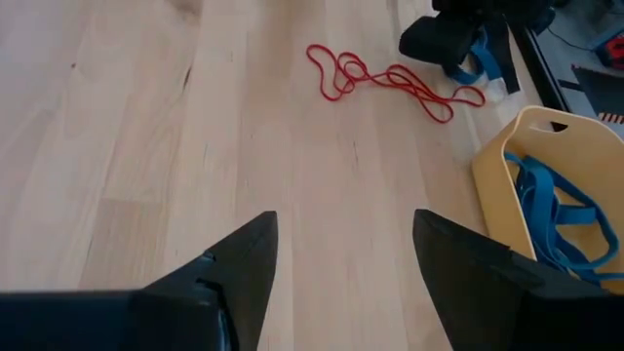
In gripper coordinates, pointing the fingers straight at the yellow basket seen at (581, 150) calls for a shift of 0.29m to the right and 0.04m down.
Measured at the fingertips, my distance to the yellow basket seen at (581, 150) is 0.37m.
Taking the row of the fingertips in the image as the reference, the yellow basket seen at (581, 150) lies above it.
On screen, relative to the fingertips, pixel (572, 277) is lower.
